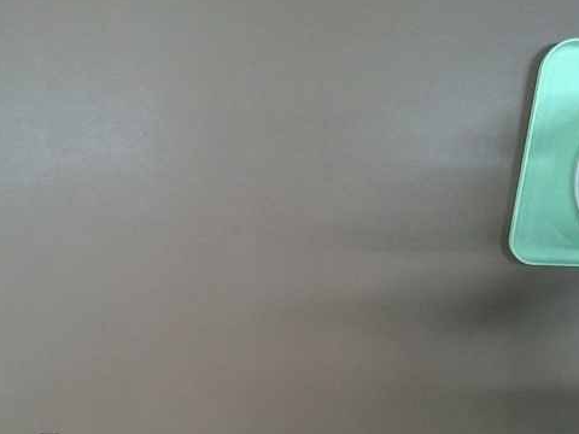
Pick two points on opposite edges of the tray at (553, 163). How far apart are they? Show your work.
True size ≈ 26.7 cm
Edges: (560, 42), (560, 265)
Size in the image = 265 - 42 = 223 px
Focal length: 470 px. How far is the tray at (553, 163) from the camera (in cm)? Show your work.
Distance from the camera = focal length × true size / size in the image = 470 × 26.7 / 223 = 56.3 cm
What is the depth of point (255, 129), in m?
0.568
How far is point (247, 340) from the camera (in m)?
0.628
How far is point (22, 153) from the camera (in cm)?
57.5
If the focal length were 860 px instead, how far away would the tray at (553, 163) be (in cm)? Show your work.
Distance from the camera = focal length × true size / size in the image = 860 × 26.7 / 223 = 103.0 cm
